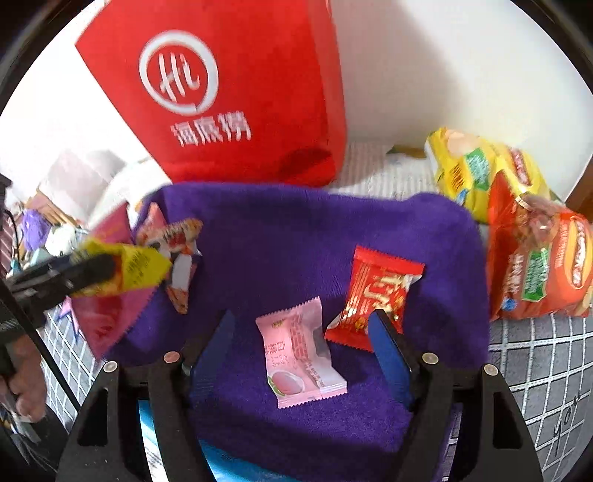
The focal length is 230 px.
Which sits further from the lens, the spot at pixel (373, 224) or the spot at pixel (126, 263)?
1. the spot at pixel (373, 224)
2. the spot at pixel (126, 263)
1.
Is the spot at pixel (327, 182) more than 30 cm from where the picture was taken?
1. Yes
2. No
2.
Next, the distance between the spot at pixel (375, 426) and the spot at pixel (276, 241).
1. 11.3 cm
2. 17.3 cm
2.
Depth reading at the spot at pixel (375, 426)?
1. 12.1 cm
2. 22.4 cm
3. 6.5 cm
1.
